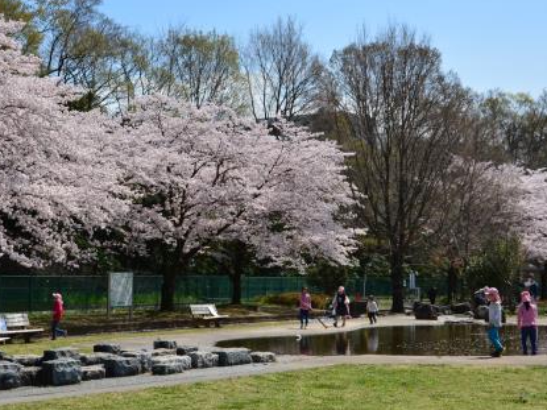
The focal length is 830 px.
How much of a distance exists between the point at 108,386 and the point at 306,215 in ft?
82.9

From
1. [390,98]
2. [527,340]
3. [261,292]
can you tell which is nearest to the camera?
[527,340]

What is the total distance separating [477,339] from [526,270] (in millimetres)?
37989

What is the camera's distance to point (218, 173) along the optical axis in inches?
1422

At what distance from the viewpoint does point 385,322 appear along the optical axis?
1347 inches

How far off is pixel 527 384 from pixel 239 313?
80.2ft

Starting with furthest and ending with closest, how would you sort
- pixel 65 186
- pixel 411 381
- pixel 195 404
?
pixel 65 186, pixel 411 381, pixel 195 404

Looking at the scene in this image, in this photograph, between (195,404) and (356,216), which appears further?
(356,216)

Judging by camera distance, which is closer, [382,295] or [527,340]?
[527,340]

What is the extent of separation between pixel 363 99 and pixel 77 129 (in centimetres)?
1926

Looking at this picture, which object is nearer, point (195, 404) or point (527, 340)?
point (195, 404)

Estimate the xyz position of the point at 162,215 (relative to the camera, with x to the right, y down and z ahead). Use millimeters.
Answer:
(-4820, 454, 36168)

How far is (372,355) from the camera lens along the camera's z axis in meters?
20.0

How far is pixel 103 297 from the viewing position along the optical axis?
114 feet

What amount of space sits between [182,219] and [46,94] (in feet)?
34.4

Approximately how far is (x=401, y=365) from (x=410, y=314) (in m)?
24.5

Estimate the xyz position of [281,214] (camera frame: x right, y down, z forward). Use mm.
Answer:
(385, 441, 39916)

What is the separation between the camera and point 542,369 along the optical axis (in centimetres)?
1609

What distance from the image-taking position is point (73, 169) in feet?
89.6

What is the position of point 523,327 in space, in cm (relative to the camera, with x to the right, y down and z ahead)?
(605, 296, 1991)

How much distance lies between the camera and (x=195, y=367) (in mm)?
16475

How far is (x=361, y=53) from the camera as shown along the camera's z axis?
42.2 m

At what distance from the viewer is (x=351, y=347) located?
75.6 feet
